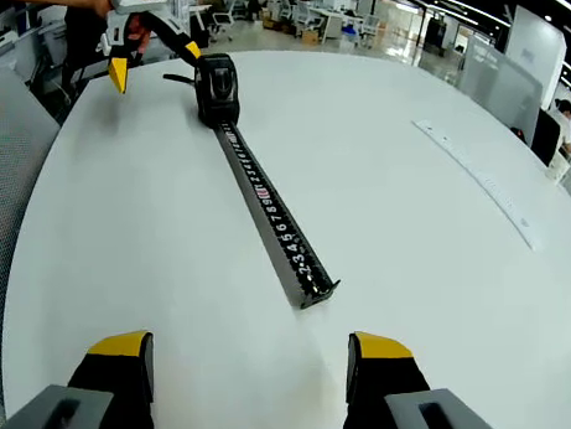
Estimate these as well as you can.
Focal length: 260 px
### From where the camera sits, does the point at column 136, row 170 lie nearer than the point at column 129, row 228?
no

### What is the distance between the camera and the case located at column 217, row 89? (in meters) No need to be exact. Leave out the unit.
0.27

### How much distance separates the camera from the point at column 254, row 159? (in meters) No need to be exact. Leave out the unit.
0.26

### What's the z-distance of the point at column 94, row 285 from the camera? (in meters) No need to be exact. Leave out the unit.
0.15

